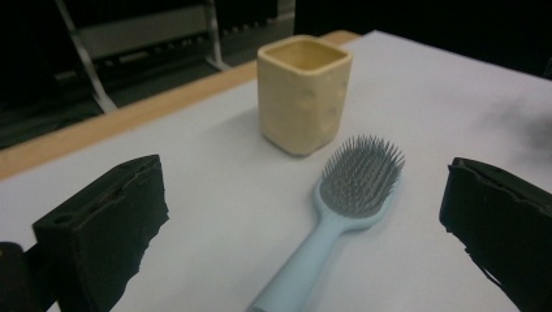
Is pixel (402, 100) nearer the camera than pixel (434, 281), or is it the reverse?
pixel (434, 281)
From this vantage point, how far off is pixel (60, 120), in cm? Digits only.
152.8
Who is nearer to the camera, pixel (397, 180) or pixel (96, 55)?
pixel (397, 180)
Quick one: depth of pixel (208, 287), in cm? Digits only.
22.7
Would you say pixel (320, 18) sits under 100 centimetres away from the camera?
No.
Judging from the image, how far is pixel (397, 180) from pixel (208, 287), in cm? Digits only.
21.5
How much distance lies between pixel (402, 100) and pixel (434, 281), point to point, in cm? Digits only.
29.5
